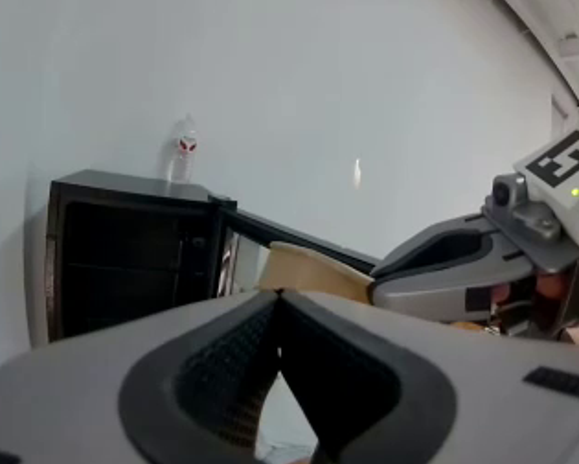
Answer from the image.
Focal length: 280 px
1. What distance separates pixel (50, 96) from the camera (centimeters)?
60.6 centimeters
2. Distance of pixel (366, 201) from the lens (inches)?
49.3 inches
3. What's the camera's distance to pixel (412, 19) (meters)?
1.126 meters
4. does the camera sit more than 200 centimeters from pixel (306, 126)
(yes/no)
no
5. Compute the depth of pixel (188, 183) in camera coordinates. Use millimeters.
872 millimeters
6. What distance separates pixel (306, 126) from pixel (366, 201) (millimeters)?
461 millimeters
